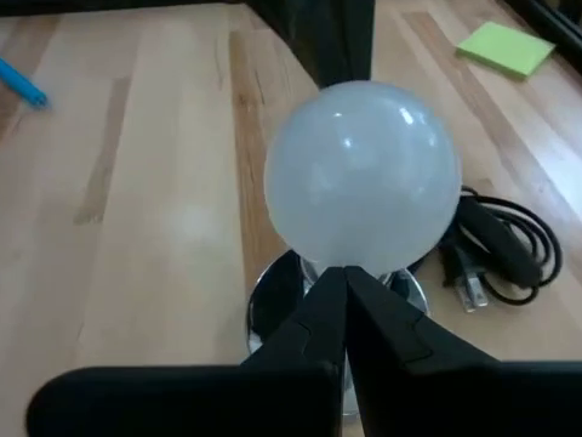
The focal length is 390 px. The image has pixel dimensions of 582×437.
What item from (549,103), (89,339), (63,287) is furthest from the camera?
(549,103)

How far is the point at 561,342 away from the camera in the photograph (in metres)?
0.21

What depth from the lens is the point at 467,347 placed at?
0.06 metres

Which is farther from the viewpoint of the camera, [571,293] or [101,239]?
[101,239]

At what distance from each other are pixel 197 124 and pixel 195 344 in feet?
0.60

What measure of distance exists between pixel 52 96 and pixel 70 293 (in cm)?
20.5

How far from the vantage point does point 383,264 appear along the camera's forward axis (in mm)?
109

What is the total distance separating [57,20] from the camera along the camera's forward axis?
440mm

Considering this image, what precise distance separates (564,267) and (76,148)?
354 millimetres

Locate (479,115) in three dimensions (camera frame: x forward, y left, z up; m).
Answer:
(0.325, -0.160, 0.087)

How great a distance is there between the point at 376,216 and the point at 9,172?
304mm

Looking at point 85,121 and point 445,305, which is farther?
point 85,121

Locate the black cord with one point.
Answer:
[494,260]

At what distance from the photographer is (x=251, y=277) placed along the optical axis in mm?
241

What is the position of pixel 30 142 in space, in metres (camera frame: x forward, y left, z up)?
(0.321, 0.202, 0.059)

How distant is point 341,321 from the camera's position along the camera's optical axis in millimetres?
74

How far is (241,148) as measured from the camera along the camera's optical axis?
1.016 feet

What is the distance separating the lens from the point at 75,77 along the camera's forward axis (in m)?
0.37
